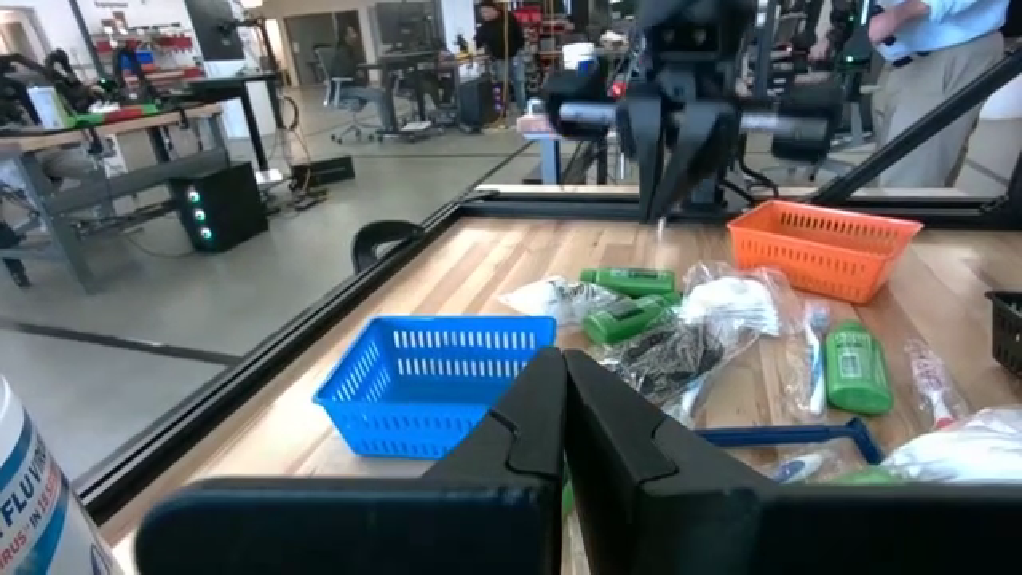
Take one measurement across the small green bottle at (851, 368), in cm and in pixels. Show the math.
Physical size ≈ 4.1 cm
Endpoints: (826, 370), (885, 366)
Apparent size = sqrt((885 - 826)^2 + (370 - 366)^2) = 59 px
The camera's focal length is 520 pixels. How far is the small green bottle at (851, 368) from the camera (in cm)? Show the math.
Distance from the camera = focal length * physical size / apparent size = 520 * 4.1 / 59 = 36.1 cm
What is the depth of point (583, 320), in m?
0.484
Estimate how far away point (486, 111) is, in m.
5.161
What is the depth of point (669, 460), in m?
0.062
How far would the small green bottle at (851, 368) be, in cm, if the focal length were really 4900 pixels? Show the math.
Distance from the camera = focal length * physical size / apparent size = 4900 * 4.1 / 59 = 340.5 cm
